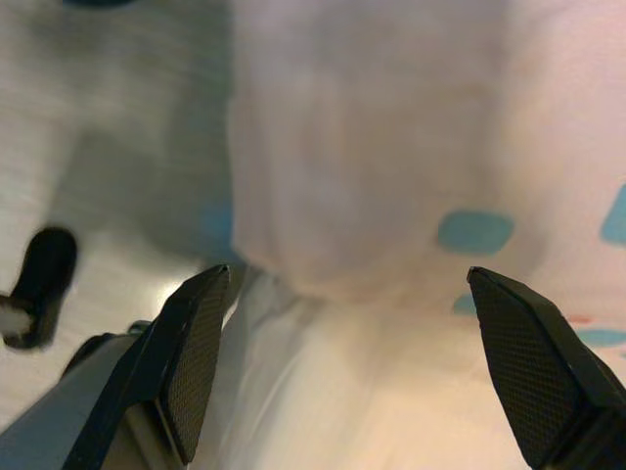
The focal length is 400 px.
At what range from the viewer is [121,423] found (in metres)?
0.063

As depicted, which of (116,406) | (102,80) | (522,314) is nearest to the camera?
(116,406)

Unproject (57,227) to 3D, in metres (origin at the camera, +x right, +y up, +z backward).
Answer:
(-0.395, 0.000, -0.603)

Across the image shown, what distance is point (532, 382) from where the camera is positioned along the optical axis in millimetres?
81

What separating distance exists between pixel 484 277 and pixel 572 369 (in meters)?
0.033

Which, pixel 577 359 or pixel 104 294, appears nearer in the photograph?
pixel 577 359

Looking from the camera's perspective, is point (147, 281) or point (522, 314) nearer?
point (522, 314)

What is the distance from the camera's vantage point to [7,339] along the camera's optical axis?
0.580m

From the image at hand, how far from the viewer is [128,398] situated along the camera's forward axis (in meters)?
0.066

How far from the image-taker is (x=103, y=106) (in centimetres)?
60.2

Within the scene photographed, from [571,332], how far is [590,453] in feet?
0.071

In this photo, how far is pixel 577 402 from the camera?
7.0 centimetres

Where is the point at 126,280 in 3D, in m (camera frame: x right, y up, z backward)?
(-0.293, -0.083, -0.616)

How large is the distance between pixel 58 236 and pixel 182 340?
64.3 centimetres

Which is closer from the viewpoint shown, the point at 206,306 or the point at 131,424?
the point at 131,424

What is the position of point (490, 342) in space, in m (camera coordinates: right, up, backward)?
(0.042, -0.027, -0.094)

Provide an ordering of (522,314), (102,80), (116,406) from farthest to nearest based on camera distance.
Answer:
(102,80) → (522,314) → (116,406)

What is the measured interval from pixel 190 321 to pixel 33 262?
0.648m

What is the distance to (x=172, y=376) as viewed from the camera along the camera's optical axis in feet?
0.234

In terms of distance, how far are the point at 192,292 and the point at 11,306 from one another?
0.624m

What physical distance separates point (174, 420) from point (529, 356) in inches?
2.88

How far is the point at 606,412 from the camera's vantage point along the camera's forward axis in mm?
65

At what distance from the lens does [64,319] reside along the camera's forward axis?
0.613m
